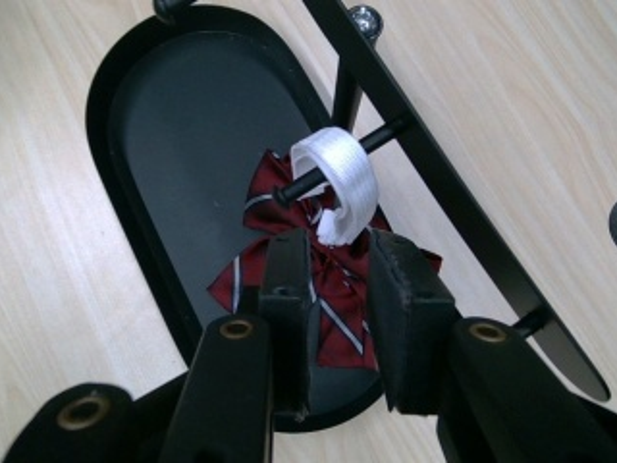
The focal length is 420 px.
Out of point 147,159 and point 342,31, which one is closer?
point 342,31

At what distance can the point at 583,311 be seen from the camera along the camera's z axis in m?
0.294

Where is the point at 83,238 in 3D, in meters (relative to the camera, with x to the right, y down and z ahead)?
(-0.162, 0.005, 0.297)

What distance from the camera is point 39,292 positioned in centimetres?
29.1

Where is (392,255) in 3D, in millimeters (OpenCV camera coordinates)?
(18, 5, 90)

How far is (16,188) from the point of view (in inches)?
11.87

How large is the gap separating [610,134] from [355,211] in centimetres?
30.1

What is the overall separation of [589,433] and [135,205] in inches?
11.73

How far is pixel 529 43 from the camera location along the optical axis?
0.318m

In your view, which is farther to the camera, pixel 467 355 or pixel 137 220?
pixel 137 220

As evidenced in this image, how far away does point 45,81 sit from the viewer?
1.026 feet

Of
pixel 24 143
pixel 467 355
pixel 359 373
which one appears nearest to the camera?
pixel 467 355

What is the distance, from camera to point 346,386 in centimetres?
28.2

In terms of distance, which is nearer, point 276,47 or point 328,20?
point 328,20

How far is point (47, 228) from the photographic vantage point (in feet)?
0.976

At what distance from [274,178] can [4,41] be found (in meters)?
0.250

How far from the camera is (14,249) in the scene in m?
0.295

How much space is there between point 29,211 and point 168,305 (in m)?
0.126

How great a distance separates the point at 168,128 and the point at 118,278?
0.376 feet

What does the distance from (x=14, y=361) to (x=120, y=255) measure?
0.338ft

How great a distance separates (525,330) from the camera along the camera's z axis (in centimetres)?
11.1

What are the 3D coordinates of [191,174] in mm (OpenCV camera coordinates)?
(-84, -41, 301)

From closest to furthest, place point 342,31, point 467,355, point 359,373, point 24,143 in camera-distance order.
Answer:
point 467,355, point 342,31, point 359,373, point 24,143
